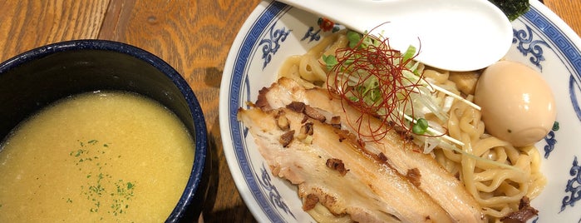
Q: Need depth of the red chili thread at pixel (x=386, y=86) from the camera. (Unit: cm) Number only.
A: 35.2
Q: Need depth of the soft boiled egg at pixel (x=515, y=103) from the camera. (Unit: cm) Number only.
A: 33.9
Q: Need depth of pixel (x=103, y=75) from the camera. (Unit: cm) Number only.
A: 30.3
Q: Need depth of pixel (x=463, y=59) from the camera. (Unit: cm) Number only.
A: 37.1
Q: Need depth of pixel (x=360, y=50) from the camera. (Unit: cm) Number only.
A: 36.4
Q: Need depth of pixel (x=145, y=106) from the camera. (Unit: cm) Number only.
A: 30.9
